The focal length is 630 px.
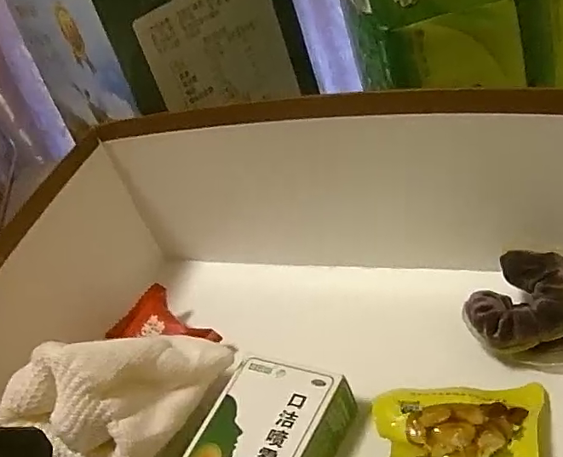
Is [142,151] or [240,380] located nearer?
[240,380]

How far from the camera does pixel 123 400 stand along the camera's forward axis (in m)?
0.27

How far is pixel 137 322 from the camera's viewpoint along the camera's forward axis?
0.37m

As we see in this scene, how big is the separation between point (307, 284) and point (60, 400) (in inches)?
6.64

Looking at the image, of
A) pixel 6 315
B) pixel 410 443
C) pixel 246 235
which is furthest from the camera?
pixel 246 235

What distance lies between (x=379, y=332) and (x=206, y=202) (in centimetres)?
13.1

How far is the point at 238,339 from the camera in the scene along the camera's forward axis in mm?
365

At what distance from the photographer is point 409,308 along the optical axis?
1.117 ft

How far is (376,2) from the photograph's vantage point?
31.4 centimetres

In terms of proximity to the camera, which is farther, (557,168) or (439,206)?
(439,206)

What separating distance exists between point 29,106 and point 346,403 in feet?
5.00

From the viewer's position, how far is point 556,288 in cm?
27.4

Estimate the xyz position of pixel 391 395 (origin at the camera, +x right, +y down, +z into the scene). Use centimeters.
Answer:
(5.0, 7.6, 28.1)

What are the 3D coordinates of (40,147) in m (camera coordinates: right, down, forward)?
(-0.657, -0.233, 1.639)

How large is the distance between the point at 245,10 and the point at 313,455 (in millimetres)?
272

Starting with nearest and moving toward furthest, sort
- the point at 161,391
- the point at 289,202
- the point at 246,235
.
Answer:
1. the point at 161,391
2. the point at 289,202
3. the point at 246,235

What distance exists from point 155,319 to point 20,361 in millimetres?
82

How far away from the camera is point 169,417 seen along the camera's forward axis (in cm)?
27.8

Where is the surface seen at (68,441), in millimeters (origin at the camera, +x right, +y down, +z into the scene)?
(-97, 90, 261)

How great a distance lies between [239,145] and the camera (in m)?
0.34

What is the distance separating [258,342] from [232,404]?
2.81 inches

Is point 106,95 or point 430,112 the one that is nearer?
point 430,112

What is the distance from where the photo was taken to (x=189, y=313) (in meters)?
0.40
